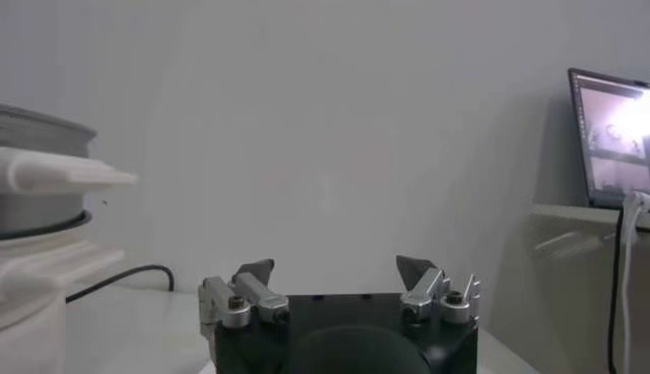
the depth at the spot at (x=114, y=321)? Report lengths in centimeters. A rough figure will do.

43 cm from the camera.

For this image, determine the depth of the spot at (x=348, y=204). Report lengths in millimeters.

Roughly 619 mm from the viewpoint.

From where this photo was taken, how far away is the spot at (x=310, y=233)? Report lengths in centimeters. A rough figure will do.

I'd estimate 61 cm.

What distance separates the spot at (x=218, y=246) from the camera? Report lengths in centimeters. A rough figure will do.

58 cm or so.

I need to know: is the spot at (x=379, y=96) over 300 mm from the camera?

yes

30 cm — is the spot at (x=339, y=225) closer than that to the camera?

no

